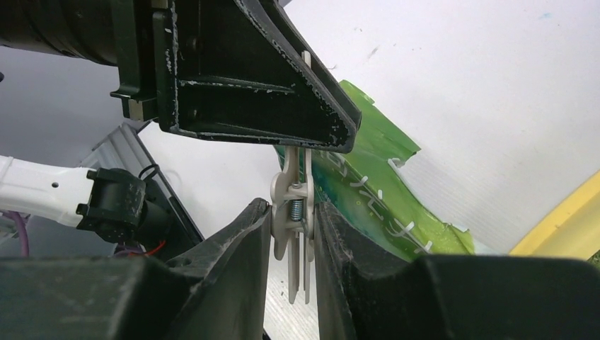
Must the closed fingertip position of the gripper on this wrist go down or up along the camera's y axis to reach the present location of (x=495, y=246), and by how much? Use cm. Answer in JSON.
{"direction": "down", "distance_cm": 7.2}

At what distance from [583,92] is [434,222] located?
0.36 m

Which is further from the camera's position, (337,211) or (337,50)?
(337,50)

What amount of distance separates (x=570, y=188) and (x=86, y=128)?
80.9 centimetres

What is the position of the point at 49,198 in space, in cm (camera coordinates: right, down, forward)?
(-28.8, 3.5, 35.0)

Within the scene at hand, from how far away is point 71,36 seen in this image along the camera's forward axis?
13.8 centimetres

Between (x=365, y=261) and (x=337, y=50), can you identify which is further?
(x=337, y=50)

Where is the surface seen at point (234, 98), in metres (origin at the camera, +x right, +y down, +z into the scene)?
(-0.029, -0.031, 0.138)

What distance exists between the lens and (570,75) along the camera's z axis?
0.41 metres

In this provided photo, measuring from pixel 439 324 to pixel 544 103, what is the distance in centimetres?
50.6

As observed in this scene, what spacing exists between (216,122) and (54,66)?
0.57 metres

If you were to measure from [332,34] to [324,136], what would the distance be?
51.4 centimetres

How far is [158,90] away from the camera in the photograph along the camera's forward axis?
13.1cm

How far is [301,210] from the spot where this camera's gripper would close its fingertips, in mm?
6

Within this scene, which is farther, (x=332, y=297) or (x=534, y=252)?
(x=534, y=252)

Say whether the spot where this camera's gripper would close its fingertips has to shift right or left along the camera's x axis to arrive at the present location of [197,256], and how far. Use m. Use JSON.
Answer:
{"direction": "left", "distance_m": 0.023}

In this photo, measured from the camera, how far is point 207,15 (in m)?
0.13

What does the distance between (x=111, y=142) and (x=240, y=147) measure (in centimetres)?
32.0

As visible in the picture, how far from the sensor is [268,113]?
14.0 cm

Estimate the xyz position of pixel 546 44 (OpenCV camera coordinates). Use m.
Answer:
(0.366, -0.182, 0.444)

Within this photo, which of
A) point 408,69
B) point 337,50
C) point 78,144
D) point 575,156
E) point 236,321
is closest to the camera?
point 236,321

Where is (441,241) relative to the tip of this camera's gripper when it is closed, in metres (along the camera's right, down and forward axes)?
(0.105, 0.034, 0.068)

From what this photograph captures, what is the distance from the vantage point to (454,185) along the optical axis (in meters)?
0.40

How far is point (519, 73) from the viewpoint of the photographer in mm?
438

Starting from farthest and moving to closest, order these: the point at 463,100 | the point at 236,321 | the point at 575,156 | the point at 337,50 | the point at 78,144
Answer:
the point at 78,144 > the point at 337,50 > the point at 463,100 > the point at 575,156 > the point at 236,321

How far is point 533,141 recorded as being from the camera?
1.282 ft

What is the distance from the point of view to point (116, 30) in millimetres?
119
